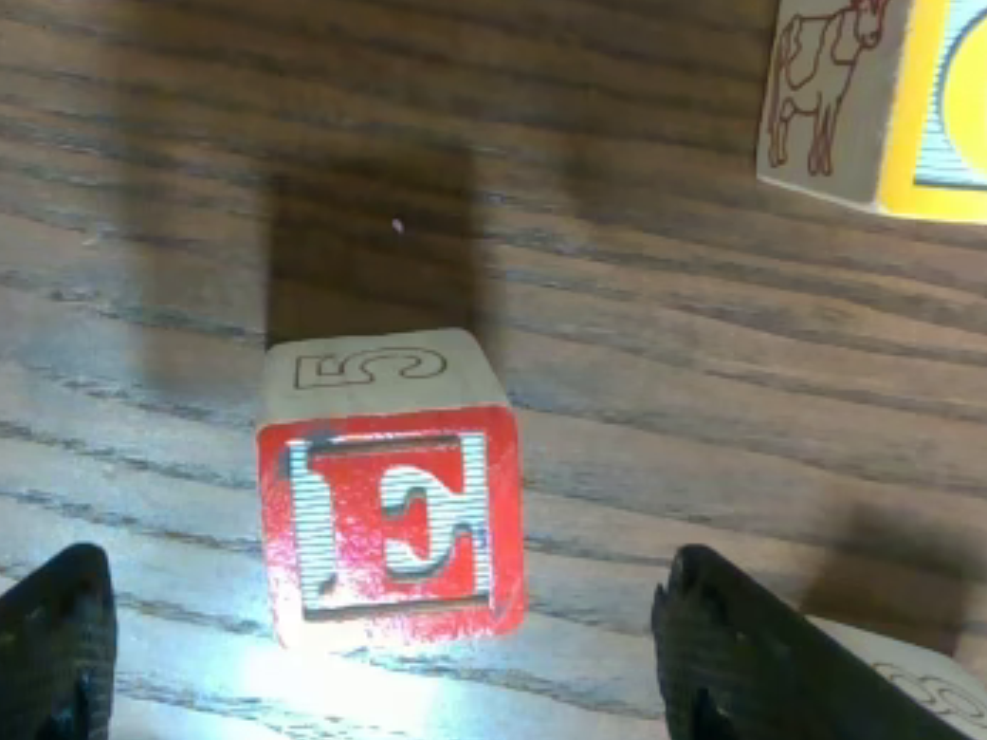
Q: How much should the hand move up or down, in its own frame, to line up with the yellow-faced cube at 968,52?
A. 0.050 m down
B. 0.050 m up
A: B
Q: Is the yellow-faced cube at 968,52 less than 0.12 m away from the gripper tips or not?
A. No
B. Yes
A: B
